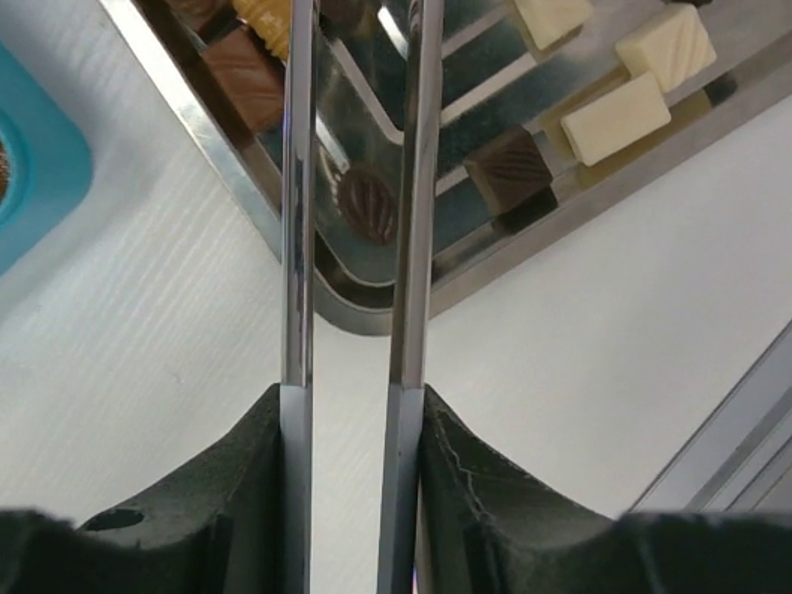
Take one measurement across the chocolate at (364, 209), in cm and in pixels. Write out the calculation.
True size: about 2.1 cm
Endpoints: (349, 225), (389, 186)
Size in the image = sqrt((389 - 349)^2 + (225 - 186)^2) = 56 px
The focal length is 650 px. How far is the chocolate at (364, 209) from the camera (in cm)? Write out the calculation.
Distance = focal length * true size / size in the image = 650 * 2.1 / 56 = 24.4 cm
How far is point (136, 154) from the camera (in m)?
0.259
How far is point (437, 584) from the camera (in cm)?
8.5
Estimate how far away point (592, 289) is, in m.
0.279
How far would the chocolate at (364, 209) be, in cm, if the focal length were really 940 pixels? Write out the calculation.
Distance = focal length * true size / size in the image = 940 * 2.1 / 56 = 35.2 cm
